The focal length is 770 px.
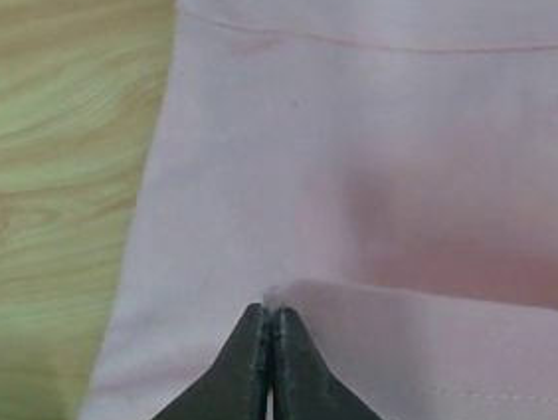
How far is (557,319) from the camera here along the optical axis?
0.197m

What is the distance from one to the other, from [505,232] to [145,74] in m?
0.107

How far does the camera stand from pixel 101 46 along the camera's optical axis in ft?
0.722

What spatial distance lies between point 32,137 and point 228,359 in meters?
0.140

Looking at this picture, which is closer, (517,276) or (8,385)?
(517,276)

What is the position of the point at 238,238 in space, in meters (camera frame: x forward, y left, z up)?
(0.218, 0.011, -0.008)

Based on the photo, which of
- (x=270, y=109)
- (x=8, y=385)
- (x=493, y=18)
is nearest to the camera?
(x=493, y=18)

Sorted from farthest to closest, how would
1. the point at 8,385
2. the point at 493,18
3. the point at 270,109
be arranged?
the point at 8,385 > the point at 270,109 > the point at 493,18

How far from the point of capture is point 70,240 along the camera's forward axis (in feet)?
0.771

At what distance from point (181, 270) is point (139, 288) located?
0.015 m

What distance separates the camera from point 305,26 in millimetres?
202

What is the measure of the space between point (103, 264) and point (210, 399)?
0.140 metres

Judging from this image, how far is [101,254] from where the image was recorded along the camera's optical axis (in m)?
0.232

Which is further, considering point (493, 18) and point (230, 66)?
point (230, 66)

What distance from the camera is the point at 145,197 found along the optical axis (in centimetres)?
22.4

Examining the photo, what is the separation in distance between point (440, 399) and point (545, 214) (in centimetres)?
6.0

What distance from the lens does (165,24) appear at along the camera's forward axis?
21.3 cm

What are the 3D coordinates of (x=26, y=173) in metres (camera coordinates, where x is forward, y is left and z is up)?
(0.236, 0.077, 0.011)

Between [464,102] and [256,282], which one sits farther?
[256,282]

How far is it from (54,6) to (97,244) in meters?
0.070

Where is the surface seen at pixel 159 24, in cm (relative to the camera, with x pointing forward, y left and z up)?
(21.4, 3.3, 5.1)

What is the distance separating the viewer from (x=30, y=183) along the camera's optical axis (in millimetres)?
236

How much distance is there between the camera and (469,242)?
0.650 feet
